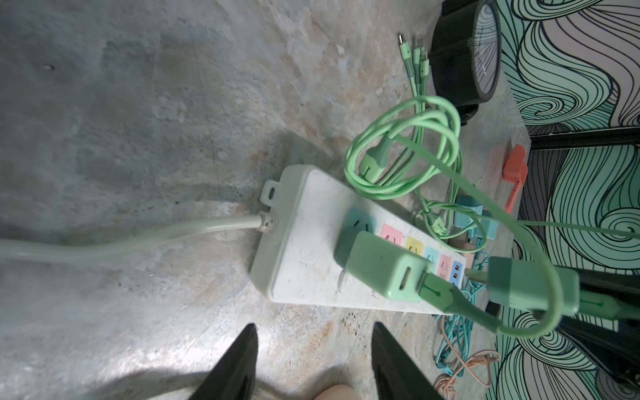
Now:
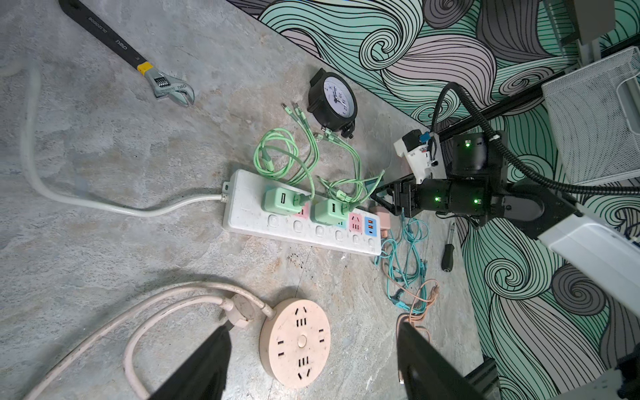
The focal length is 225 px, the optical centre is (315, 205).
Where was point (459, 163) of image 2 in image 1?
moved
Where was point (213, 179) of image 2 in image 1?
[252, 168]
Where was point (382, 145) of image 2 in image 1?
[486, 144]
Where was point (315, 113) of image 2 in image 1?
[434, 68]
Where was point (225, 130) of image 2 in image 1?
[296, 56]
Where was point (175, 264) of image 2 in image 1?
[135, 363]
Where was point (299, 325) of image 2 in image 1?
out of view
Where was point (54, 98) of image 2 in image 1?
out of view
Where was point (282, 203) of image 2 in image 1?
[400, 289]
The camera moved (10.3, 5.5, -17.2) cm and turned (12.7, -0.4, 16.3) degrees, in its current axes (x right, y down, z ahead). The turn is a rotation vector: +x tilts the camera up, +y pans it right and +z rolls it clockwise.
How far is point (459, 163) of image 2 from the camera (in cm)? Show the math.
Same point in image 1: it moved, so can't triangulate
Estimated depth: about 35.5 cm
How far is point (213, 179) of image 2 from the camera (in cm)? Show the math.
Same point in image 1: (252, 168)
Lens distortion: small
Without the rotation = (252, 168) rotated by (-12.7, 0.4, -16.3) degrees = (253, 236)
Parallax in y = 236 - 179 = 57 px
Pixels from centre = 236 - 205 = 31 px
Depth = (focal length * move down - pixels from centre * move ahead) / parallax = (225 * 5.5 - 31 * (-17.2)) / 57 = (1237.5 - (-533.2)) / 57 = 1770.7 / 57 = 31.1 cm
